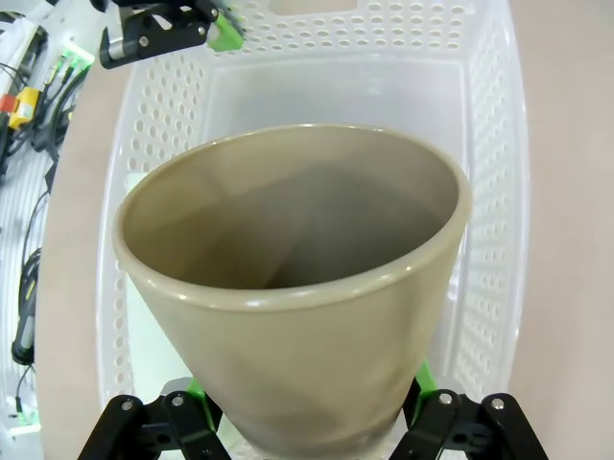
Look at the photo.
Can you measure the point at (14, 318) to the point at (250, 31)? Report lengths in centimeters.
I'd say 69.7 centimeters.
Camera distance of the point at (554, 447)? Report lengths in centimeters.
Around 16.4 centimeters.
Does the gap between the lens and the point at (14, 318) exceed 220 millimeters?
Yes
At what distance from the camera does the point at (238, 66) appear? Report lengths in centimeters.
Roughly 24.7 centimeters.
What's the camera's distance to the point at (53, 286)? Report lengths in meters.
Approximately 0.287 meters.
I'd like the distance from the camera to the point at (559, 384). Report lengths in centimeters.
It's roughly 17.1 centimeters from the lens.
